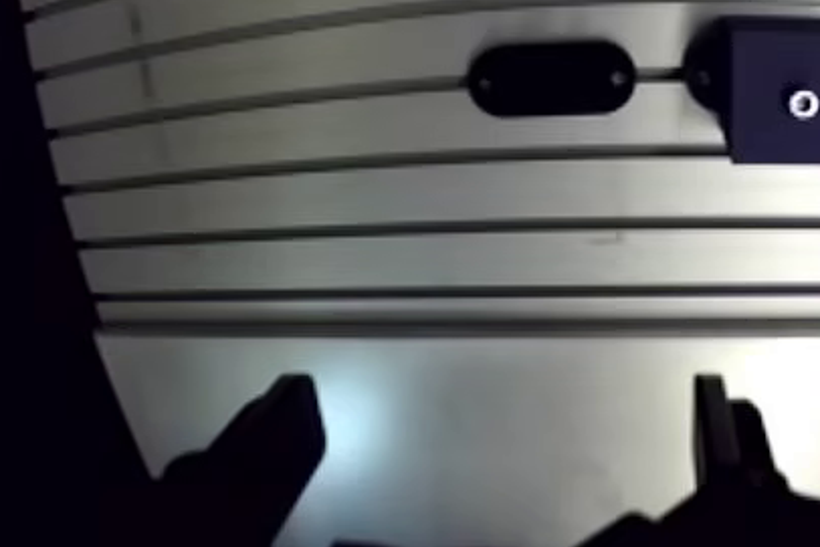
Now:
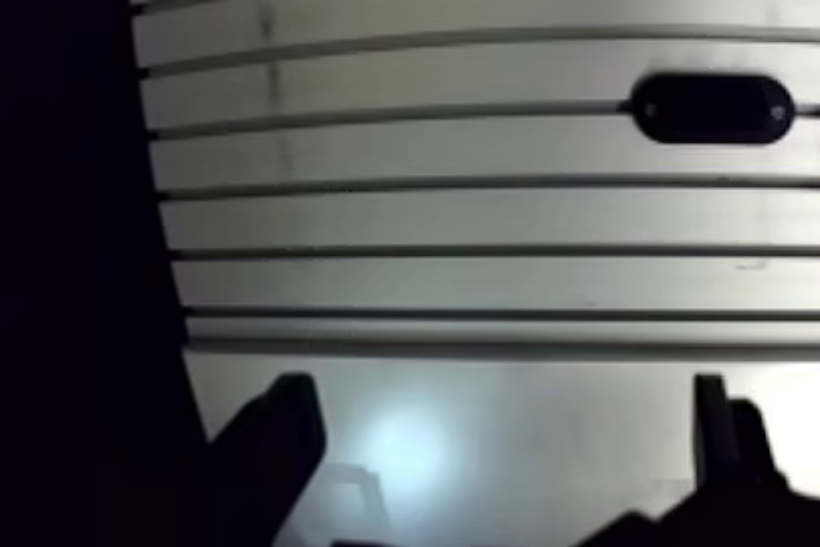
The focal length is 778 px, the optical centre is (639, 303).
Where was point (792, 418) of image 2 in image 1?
[665, 396]
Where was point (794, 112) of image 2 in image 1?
[636, 77]
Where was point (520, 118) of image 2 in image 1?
[365, 99]
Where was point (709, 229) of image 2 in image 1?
[560, 202]
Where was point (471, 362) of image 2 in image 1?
[342, 340]
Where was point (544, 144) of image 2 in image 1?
[390, 123]
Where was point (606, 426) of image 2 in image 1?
[477, 403]
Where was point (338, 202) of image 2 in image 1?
[212, 189]
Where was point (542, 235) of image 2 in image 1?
[397, 213]
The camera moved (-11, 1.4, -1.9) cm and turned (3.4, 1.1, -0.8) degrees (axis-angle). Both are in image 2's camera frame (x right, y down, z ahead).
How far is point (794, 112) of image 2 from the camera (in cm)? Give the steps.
In image 1: (636, 77)
Lens distortion: too large to triangulate
Estimated depth ~ 48.7 cm
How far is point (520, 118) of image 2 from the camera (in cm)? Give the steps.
In image 1: (365, 99)
Lens distortion: too large to triangulate
Estimated depth ~ 50.1 cm
